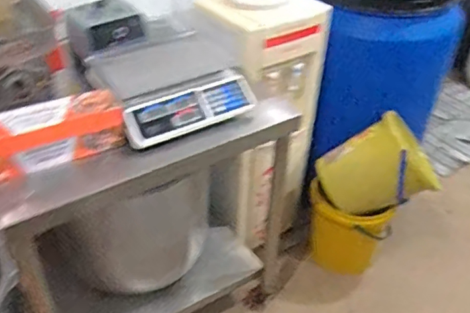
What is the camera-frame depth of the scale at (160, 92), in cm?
126.8
